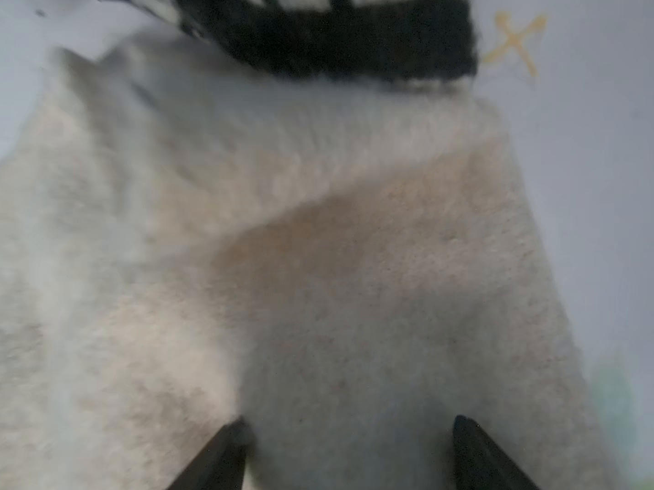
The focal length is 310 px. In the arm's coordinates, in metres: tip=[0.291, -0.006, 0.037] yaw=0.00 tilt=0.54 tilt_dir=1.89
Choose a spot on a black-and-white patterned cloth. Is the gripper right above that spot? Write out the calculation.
Black-and-white patterned cloth: at (324, 22)
Spot straight below the gripper: (352, 396)
Error right in the picture ≈ -0.001 m
Error up in the picture ≈ 0.106 m
Picture right, in the arm's axes = (cos(yaw), sin(yaw)) = (cos(0.00), sin(0.00)) = (1.000, 0.000)
Picture up, in the arm's axes = (-sin(yaw), cos(yaw)) = (0.000, 1.000)
Move = error right × picture right + error up × picture up = -0.001 × (1.000, 0.000) + 0.106 × (0.000, 1.000) = (-0.001, 0.106) m
Target = tip + move = (0.291, -0.006) + (-0.001, 0.106) = (0.290, 0.100) m
Length of the move = √((-0.001)² + 0.106²) = 0.106 m
Lined up (within 0.02 m)? 0.106 ≥ 0.02, so no
